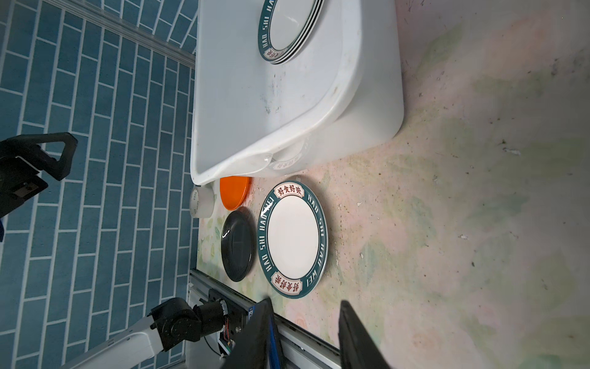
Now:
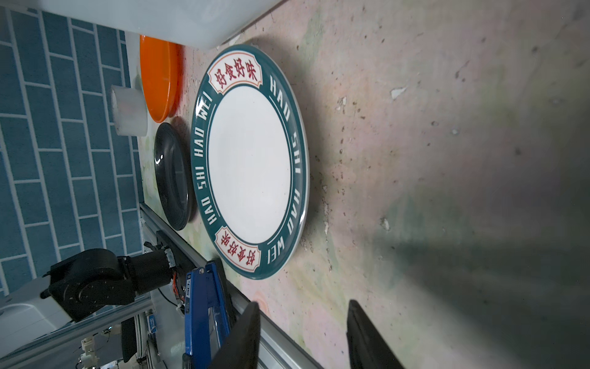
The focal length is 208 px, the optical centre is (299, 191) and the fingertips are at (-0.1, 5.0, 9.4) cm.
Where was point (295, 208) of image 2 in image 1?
[322, 253]
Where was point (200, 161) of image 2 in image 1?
[262, 233]
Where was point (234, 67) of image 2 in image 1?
[289, 188]
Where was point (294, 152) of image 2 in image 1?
[320, 226]
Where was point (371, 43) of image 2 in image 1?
[348, 186]
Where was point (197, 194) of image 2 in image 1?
[259, 253]
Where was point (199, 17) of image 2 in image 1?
[272, 167]
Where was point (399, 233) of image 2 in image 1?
[367, 259]
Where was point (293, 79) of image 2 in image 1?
[318, 195]
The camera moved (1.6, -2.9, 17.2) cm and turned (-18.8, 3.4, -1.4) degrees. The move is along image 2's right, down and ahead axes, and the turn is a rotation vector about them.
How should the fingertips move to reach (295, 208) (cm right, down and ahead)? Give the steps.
Same point in image 1: (322, 253)
Lens distortion: small, but non-square pixels can throw off triangulation
Estimated depth ≈ 13.4 cm
Right of the camera = (x - centre x) * depth / focal length = (295 - 299) * 13.4 / 208 = -0.3 cm
Down from the camera = (y - centre y) * depth / focal length = (208 - 191) * 13.4 / 208 = 1.1 cm
Offset = (right, down, depth) - fingertips = (-0.3, 1.1, 13.4) - (-0.1, 5.0, 9.4) = (-0.2, -3.9, 4.0) cm
Between the fingers? no
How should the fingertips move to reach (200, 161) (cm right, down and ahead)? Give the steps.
Same point in image 1: (262, 233)
Lens distortion: small
Corrected for the turn = (262, 233) rotated by (18.8, -3.4, 1.4) degrees = (249, 163)
Disparity in x = 249 - 200 = 49 px
Pixels from centre = 249 - 299 = -50 px
Depth = (focal length * move right - pixels from centre * move ahead) / disparity = (208 * 1.6 - (-50) * 17.2) / 49 = (332.8 - (-860)) / 49 = 1192.8 / 49 = 24.3 cm
Right of the camera ≈ -11.6 cm
Down from the camera ≈ -3.3 cm
Offset = (right, down, depth) - fingertips = (-11.6, -3.3, 24.3) - (-0.1, 5.0, 9.4) = (-11.5, -8.3, 14.9) cm
Between the fingers? no
